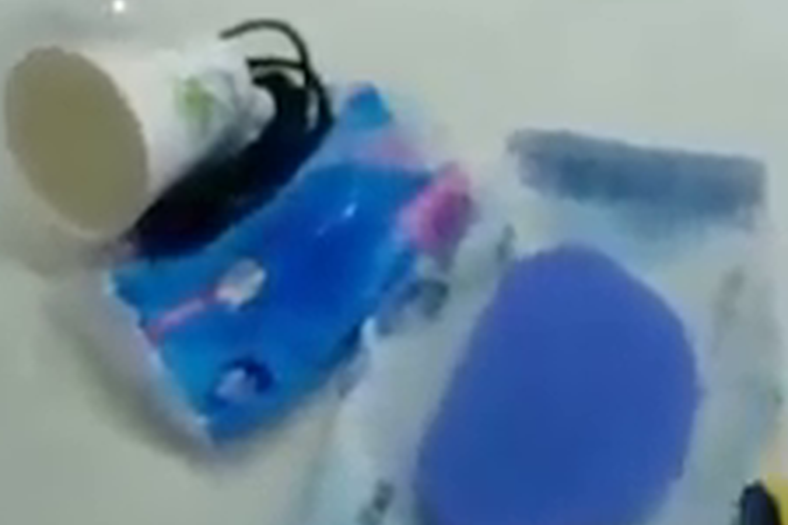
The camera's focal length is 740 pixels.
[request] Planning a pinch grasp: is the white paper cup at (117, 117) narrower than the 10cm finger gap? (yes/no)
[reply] yes
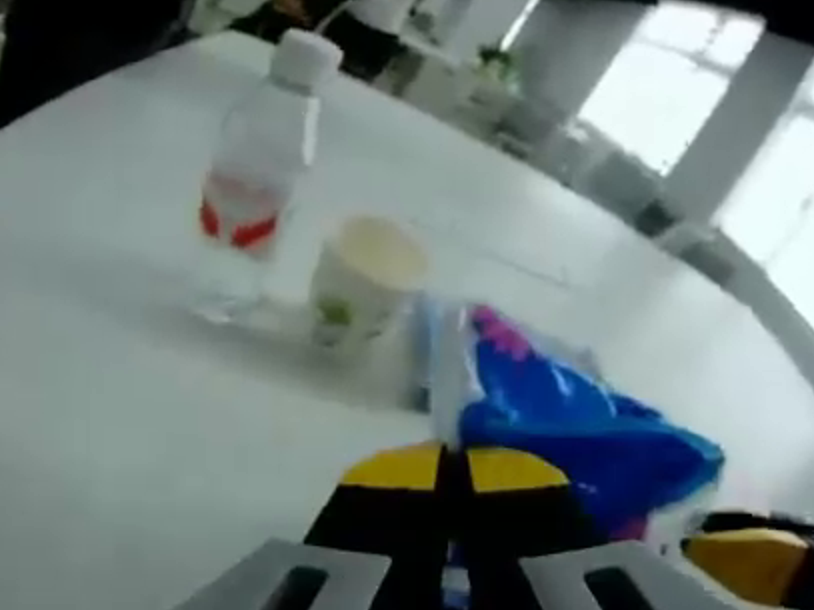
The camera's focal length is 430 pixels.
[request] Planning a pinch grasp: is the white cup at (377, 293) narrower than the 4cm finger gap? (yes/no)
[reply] no
